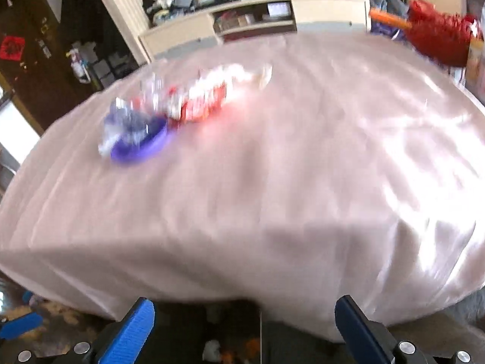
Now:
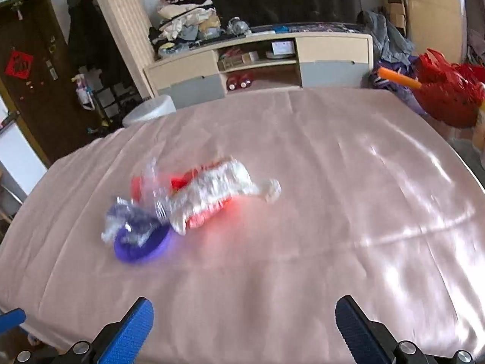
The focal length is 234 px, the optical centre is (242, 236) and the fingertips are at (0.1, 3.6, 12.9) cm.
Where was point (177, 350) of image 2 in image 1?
[167, 224]
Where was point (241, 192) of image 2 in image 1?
[235, 79]
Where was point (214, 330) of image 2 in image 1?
[208, 197]
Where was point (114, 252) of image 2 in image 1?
[109, 161]
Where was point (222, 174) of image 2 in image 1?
[218, 69]
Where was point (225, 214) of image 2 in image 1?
[220, 111]
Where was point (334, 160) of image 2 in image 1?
[327, 72]
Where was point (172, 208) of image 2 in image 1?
[169, 103]
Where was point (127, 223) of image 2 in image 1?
[124, 131]
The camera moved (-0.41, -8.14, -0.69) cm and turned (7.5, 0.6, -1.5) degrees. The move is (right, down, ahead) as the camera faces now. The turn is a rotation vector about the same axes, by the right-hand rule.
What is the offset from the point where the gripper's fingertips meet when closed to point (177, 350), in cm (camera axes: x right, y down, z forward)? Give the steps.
In image 1: (167, 224)
Lens distortion: too large to triangulate
Depth ≈ 17.2 cm
Right of the camera ≈ -5.4 cm
Down from the camera ≈ 9.4 cm
Offset = (right, down, depth) - fingertips = (-5.4, 9.4, 17.2) - (0.1, 3.6, 12.9) = (-5.5, 5.8, 4.3) cm
Would the fingertips close on that exact spot? no
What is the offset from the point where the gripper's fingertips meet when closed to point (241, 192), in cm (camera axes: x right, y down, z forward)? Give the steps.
In image 1: (235, 79)
Lens distortion: too large to triangulate
Depth ≈ 21.4 cm
Right of the camera = (x - centre x) · depth / focal length = (241 - 242) · 21.4 / 234 = -0.1 cm
Down from the camera = (y - centre y) · depth / focal length = (192 - 236) · 21.4 / 234 = -4.0 cm
Offset = (right, down, depth) - fingertips = (-0.1, -4.0, 21.4) - (0.1, 3.6, 12.9) = (-0.2, -7.6, 8.5) cm
Would the fingertips close on that exact spot? no
